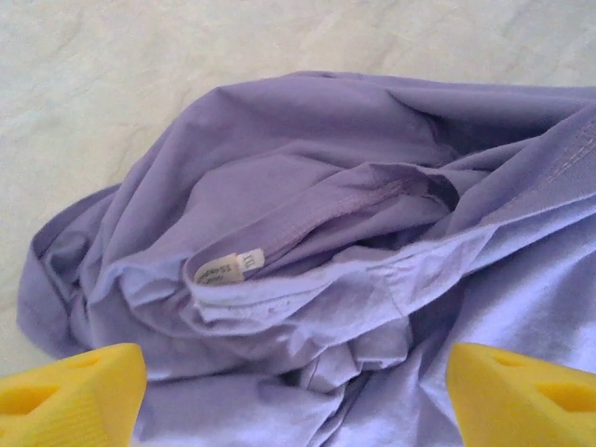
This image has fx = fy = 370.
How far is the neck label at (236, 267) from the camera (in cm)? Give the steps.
Real size ~ 3.7 cm
Edge pixels: (194, 276), (264, 262)
Size in pixels = sqrt((264 - 194)**2 + (276 - 262)**2) = 71 px
Distance from the camera = focal length * real size / size in pixels = 370 * 3.7 / 71 = 19.3 cm
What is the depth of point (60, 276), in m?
0.260
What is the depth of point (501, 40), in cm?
38.0
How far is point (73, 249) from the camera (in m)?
0.266
